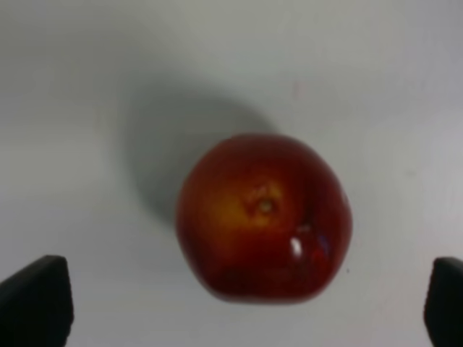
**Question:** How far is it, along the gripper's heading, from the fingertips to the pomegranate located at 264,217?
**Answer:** 1 inch

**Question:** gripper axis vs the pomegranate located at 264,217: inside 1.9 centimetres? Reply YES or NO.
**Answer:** YES

